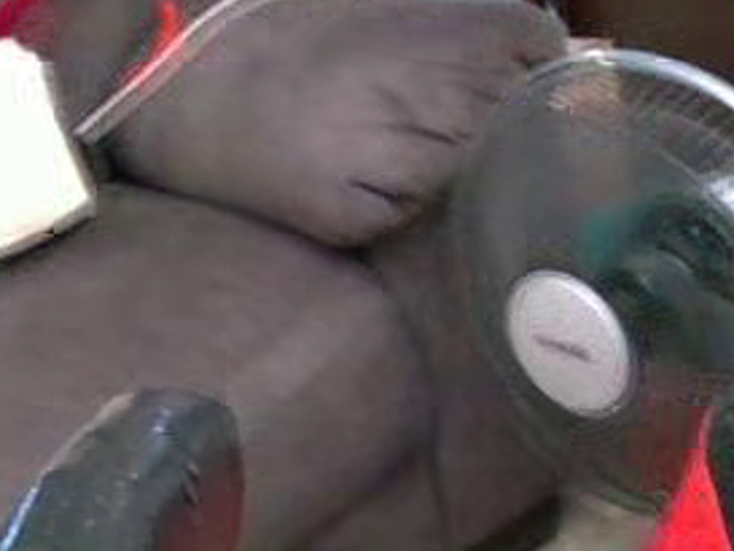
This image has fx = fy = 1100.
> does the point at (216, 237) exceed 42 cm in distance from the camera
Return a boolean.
True
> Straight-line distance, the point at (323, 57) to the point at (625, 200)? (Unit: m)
Approximately 0.319 m
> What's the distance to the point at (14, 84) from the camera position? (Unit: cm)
Approximately 103.4 cm
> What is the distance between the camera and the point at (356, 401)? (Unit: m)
Approximately 0.862 m
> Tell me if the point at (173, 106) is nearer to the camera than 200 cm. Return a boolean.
True
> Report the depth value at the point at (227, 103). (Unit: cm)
Approximately 99.4 cm
